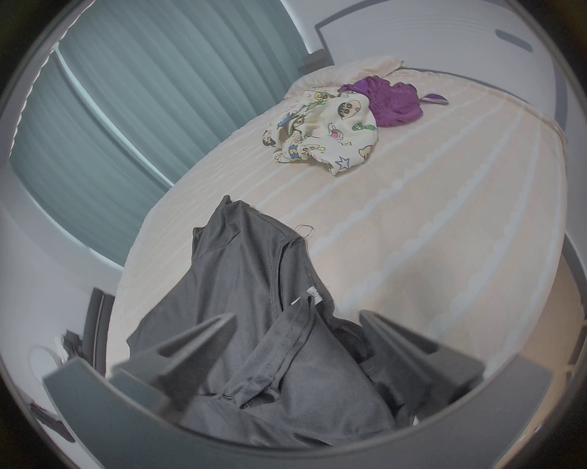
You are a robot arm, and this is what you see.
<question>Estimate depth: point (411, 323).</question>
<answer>The depth is 11.1 cm.</answer>
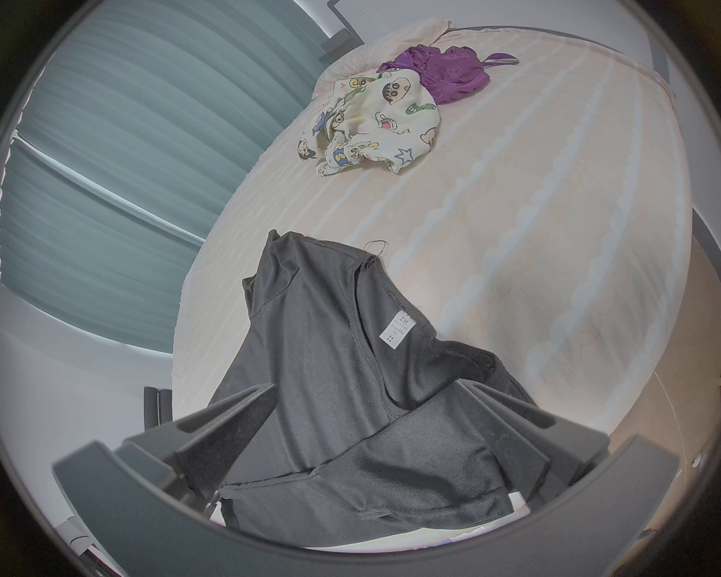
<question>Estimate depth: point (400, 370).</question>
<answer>The depth is 15.5 cm.</answer>
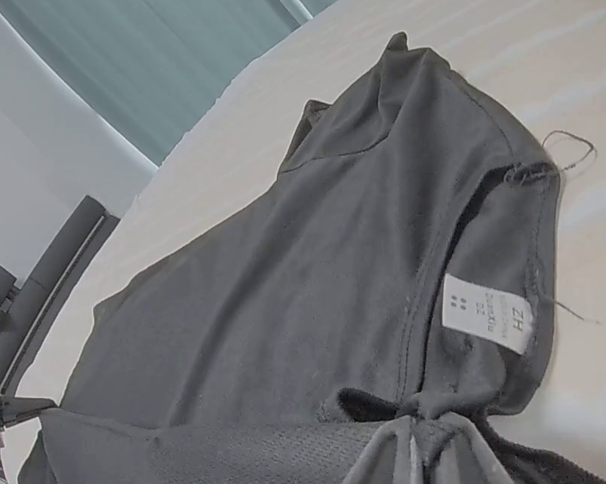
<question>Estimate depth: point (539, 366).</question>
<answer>The depth is 10.3 cm.</answer>
